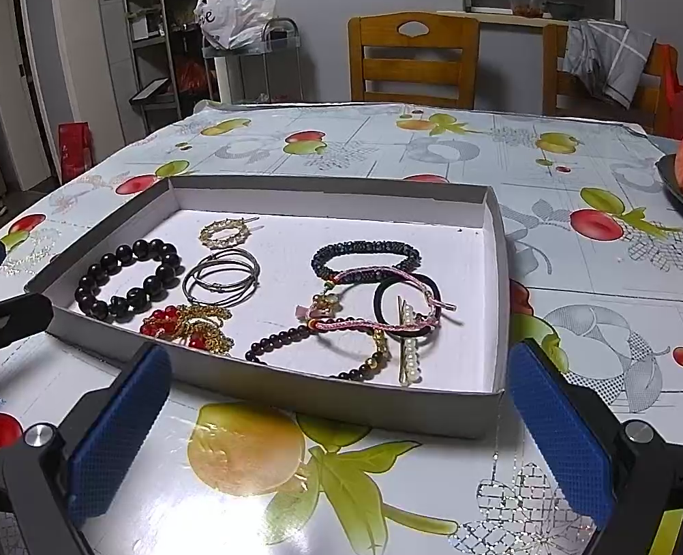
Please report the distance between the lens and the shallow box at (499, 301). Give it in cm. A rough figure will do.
21 centimetres.
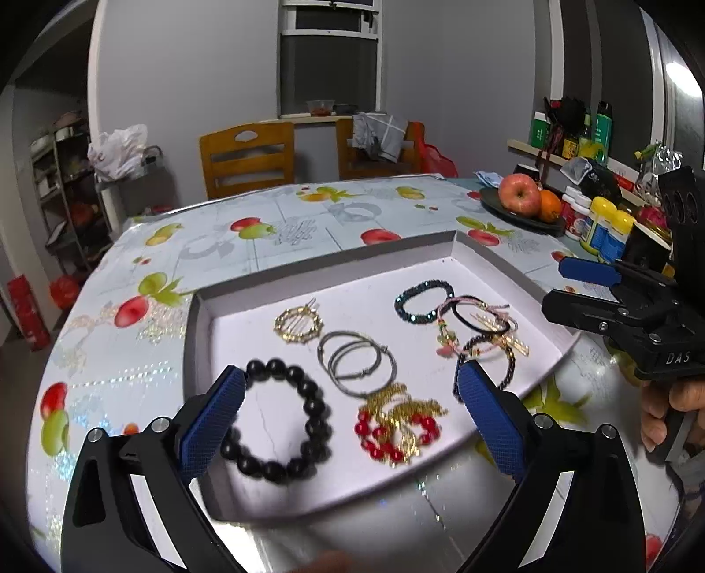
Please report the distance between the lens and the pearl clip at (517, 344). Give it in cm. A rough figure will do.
21 centimetres.
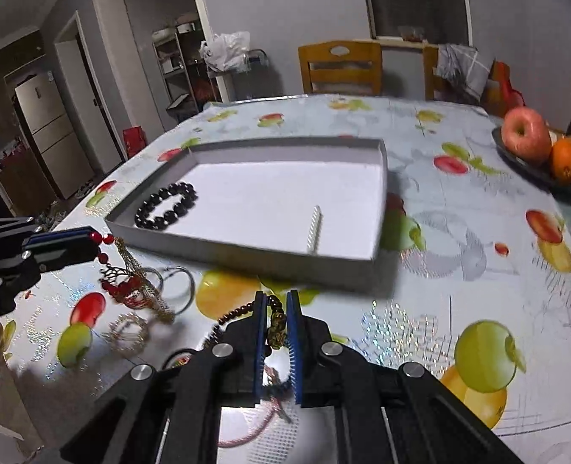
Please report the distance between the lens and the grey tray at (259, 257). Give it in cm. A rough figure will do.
19 centimetres.
